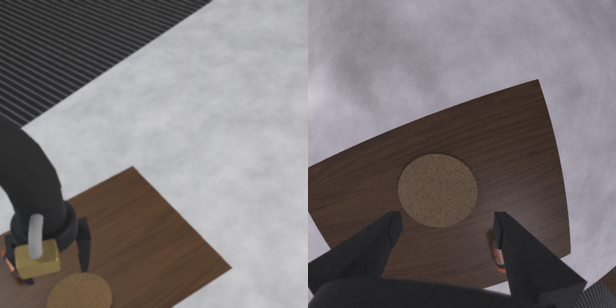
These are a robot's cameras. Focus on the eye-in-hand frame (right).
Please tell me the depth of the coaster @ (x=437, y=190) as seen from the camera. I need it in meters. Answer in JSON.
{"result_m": 0.227}

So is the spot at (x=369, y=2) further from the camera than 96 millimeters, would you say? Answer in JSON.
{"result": true}

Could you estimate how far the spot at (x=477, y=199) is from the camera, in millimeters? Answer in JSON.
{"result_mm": 237}

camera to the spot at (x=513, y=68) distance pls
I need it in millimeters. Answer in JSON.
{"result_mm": 207}

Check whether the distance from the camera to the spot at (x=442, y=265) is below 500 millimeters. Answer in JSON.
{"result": true}

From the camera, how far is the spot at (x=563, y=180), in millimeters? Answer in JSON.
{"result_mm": 239}

